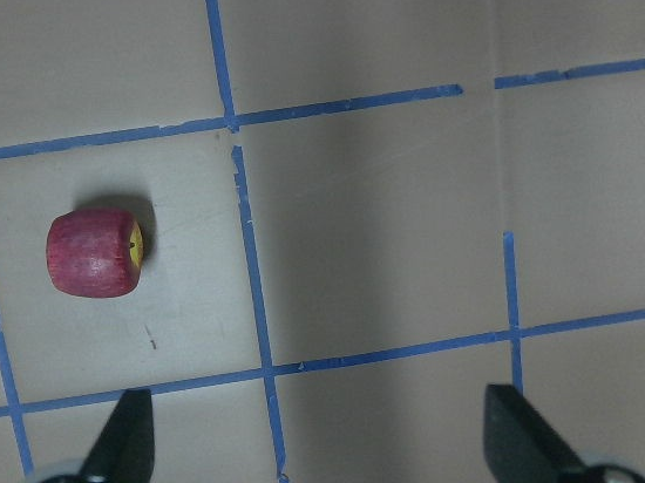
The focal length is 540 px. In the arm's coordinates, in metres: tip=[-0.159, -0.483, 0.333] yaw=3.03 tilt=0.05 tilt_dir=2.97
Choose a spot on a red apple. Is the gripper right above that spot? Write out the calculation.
Red apple: at (94, 253)
Going straight down, the gripper lands at: (271, 224)
Gap right in the picture ≈ -0.141 m
Gap up in the picture ≈ -0.008 m
Picture right, in the arm's axes = (cos(yaw), sin(yaw)) = (cos(3.03), sin(3.03)) = (-0.994, 0.111)
Picture up, in the arm's axes = (-sin(yaw), cos(yaw)) = (-0.111, -0.994)
Move = gap right × picture right + gap up × picture up = -0.141 × (-0.994, 0.111) + (-0.008) × (-0.111, -0.994) = (0.141, -0.008) m
Target = tip + move = (-0.159, -0.483) + (0.141, -0.008) = (-0.018, -0.491) m
Length of the move = √(0.141² + (-0.008)²) = 0.141 m
Lined up (within 0.02 m)? 0.141 ≥ 0.02, so no
